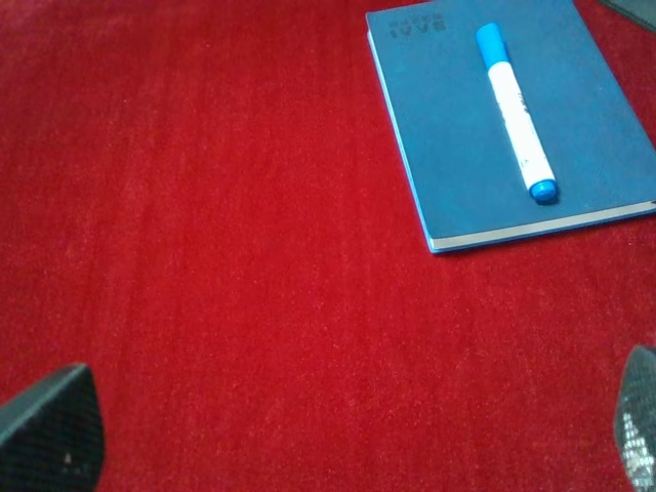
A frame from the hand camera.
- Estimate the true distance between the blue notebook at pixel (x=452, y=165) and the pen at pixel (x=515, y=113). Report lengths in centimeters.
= 5.1
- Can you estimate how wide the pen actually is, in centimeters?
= 1.5
